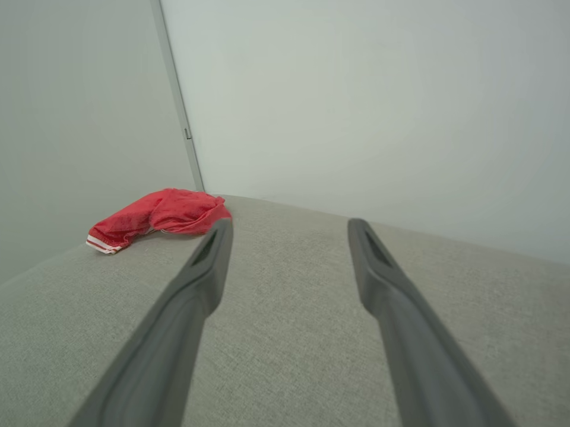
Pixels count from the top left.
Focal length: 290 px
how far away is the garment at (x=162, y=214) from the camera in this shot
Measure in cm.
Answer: 45.5 cm
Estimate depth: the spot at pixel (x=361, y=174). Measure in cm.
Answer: 65.6 cm
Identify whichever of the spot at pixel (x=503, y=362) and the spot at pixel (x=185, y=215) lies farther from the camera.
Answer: The spot at pixel (x=185, y=215)
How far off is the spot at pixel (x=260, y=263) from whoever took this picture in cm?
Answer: 37.7 cm
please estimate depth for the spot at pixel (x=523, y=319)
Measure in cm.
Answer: 25.6 cm
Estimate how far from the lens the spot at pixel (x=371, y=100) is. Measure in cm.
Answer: 58.5 cm
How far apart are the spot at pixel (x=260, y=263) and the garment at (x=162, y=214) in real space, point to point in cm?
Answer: 19.1 cm
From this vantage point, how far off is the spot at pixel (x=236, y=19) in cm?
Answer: 70.9 cm
